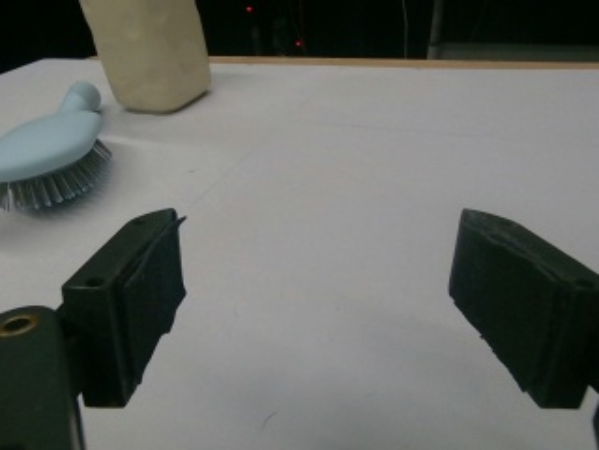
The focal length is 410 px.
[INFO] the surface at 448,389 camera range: 5.6 inches
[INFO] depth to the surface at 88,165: 10.6 inches
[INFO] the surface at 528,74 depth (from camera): 14.6 inches
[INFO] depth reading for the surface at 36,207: 9.5 inches
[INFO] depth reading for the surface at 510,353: 3.2 inches
